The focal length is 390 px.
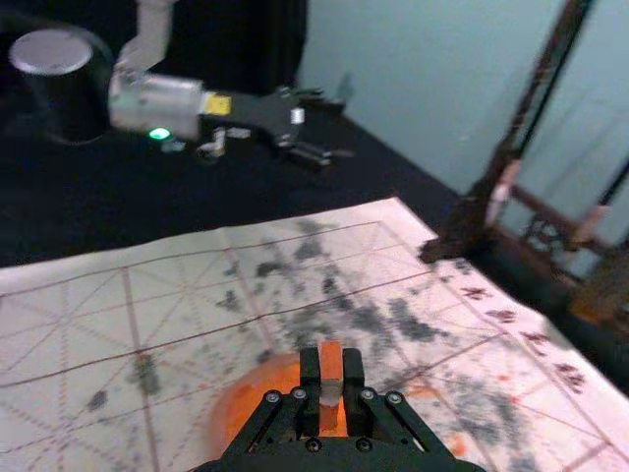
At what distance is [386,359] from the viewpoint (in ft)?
1.044

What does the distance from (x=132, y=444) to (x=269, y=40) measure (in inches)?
33.60

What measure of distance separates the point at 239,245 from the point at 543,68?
12.65 inches

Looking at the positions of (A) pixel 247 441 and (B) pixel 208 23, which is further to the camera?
(B) pixel 208 23

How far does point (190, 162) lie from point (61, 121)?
22.7 cm

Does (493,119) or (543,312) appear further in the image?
(493,119)

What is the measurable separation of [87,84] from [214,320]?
0.729ft

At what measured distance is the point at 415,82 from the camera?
0.623 m

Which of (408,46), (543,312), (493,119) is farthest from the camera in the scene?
(408,46)

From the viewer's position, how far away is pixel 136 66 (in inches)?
12.59

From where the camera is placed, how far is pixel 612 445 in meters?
0.276

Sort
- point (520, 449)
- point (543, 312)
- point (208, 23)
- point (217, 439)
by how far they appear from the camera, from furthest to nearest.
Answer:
point (208, 23)
point (543, 312)
point (520, 449)
point (217, 439)

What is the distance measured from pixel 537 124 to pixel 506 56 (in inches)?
7.66

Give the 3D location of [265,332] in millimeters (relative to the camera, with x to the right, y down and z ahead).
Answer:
(-39, 81, 325)

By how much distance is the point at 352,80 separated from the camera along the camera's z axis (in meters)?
0.774

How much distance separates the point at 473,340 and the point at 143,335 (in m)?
0.278

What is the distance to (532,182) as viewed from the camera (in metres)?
0.477

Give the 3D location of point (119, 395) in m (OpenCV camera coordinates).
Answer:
(-0.134, 0.111, 0.266)

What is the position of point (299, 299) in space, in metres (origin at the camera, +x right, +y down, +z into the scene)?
(-0.012, 0.059, 0.363)

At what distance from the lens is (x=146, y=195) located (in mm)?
470

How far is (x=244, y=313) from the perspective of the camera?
34.1 cm

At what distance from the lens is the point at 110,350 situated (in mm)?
294

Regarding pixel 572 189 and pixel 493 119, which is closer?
pixel 572 189
